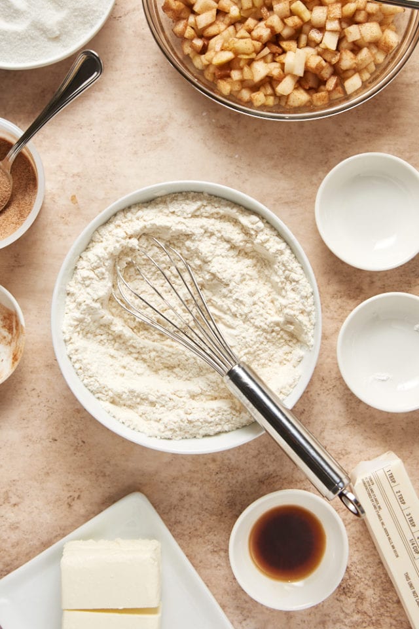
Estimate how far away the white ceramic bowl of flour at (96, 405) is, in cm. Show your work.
Edges: (185, 180), (185, 455)
True span ≈ 17.4 cm
Span in the image = 455 - 180 = 275 px
Focal length ≈ 1130 px
Distance = focal length * true span / span in the image = 1130 * 17.4 / 275 = 71.5 cm
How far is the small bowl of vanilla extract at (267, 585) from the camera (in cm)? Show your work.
Edges: (289, 489), (289, 611)
True span ≈ 8.1 cm
Span in the image = 611 - 489 = 122 px
Distance = focal length * true span / span in the image = 1130 * 8.1 / 122 = 75.0 cm
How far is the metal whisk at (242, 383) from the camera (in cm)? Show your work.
Edges: (117, 267), (364, 514)
True span ≈ 22.2 cm
Span in the image = sqrt((364 - 117)^2 + (514 - 267)^2) = 349 px
Distance = focal length * true span / span in the image = 1130 * 22.2 / 349 = 71.9 cm
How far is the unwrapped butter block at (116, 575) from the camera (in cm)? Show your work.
Edges: (61, 575), (160, 575)
True span ≈ 6.3 cm
Span in the image = 160 - 61 = 99 px
Distance = focal length * true span / span in the image = 1130 * 6.3 / 99 = 71.9 cm
